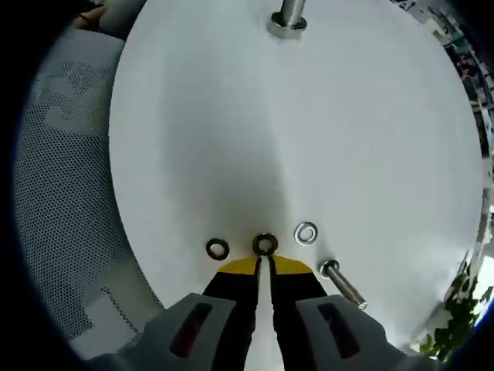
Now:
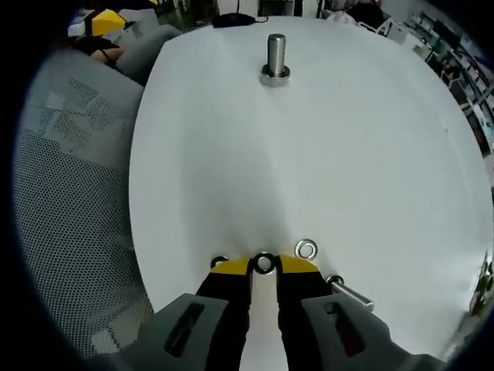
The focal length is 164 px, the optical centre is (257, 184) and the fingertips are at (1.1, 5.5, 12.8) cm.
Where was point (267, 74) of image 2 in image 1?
[278, 23]
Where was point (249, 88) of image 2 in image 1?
[255, 39]
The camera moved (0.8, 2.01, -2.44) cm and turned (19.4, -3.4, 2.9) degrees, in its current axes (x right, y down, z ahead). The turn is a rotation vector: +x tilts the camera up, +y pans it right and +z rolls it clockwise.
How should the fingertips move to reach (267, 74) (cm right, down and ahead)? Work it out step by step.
Match in image 1: (278, 23)
Lens distortion: too large to triangulate
Depth ≈ 16.3 cm
Right of the camera ≈ 1.1 cm
Down from the camera ≈ -13.1 cm
From the fingertips = (right, down, depth) - fingertips = (1.1, -13.1, 16.3) - (1.1, 5.5, 12.8) = (0.0, -18.6, 3.5) cm
Between the fingers? no
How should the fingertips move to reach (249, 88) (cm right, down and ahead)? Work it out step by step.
Match in image 1: (255, 39)
Lens distortion: too large to triangulate
Depth ≈ 17.8 cm
Right of the camera ≈ -1.0 cm
Down from the camera ≈ -11.9 cm
From the fingertips = (right, down, depth) - fingertips = (-1.0, -11.9, 17.8) - (1.1, 5.5, 12.8) = (-2.1, -17.4, 5.0) cm
Between the fingers? no
